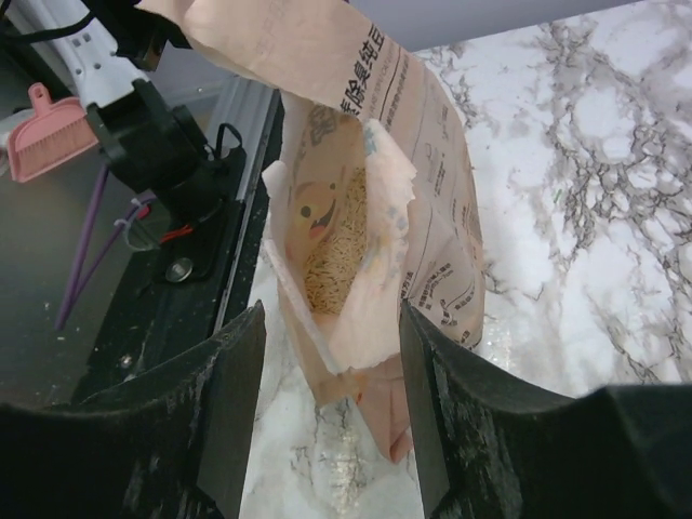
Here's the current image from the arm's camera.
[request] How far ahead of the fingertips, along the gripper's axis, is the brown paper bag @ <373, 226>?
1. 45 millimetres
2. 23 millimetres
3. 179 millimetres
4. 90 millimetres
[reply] 1
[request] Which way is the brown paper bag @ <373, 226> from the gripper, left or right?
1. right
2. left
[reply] 1
